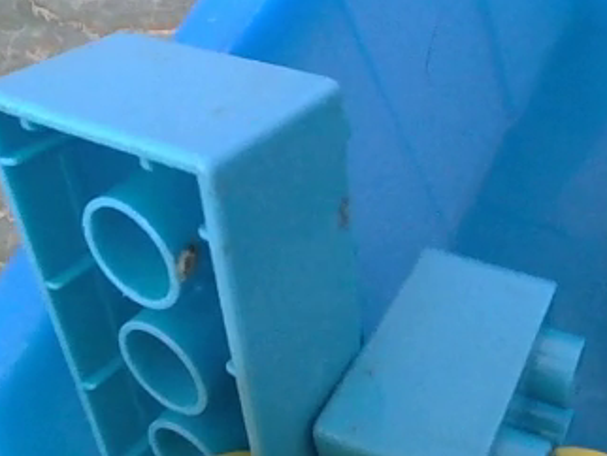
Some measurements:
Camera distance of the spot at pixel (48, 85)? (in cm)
around 7.6 centimeters
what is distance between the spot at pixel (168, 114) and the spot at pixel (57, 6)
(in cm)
around 25.3 centimeters
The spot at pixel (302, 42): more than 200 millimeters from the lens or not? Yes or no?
no
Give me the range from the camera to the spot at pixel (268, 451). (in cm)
around 7.9 centimeters
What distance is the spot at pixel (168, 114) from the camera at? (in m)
around 0.069 meters
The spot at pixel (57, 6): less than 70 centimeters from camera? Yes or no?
yes
